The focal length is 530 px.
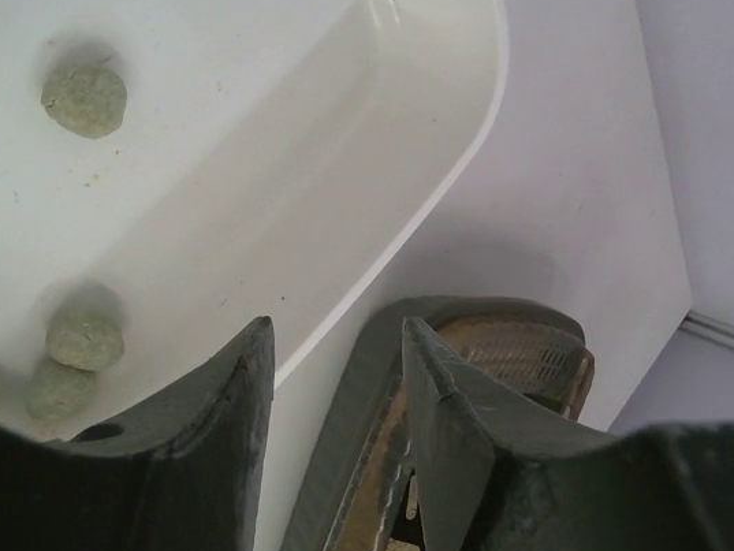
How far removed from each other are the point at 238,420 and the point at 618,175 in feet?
1.85

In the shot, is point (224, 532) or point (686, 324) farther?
point (686, 324)

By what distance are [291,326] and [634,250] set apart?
0.52m

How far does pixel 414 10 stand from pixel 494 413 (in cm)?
27.8

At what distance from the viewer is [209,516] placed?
3.00 inches

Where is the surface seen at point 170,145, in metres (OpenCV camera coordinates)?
(-0.101, -0.067, 0.267)

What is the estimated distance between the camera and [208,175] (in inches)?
11.24

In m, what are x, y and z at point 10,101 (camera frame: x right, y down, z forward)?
(-0.153, -0.075, 0.218)

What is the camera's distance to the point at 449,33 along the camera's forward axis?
0.30 m

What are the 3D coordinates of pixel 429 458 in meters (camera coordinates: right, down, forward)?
(0.012, 0.035, 0.102)

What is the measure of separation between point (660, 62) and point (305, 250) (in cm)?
42.0

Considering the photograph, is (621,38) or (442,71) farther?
(621,38)

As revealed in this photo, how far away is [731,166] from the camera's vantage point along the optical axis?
558mm

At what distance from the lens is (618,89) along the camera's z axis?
0.51m

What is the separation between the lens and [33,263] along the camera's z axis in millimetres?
246

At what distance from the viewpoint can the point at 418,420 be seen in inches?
4.55

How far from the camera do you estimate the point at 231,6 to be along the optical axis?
0.859 ft

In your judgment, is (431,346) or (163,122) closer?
(431,346)

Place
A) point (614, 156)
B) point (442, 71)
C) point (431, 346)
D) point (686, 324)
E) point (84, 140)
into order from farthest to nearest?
1. point (686, 324)
2. point (614, 156)
3. point (442, 71)
4. point (84, 140)
5. point (431, 346)

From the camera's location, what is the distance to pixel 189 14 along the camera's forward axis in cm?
25.1

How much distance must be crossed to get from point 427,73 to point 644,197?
1.337 ft

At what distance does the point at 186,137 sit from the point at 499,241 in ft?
0.97

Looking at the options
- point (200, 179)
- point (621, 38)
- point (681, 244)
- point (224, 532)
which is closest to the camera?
point (224, 532)
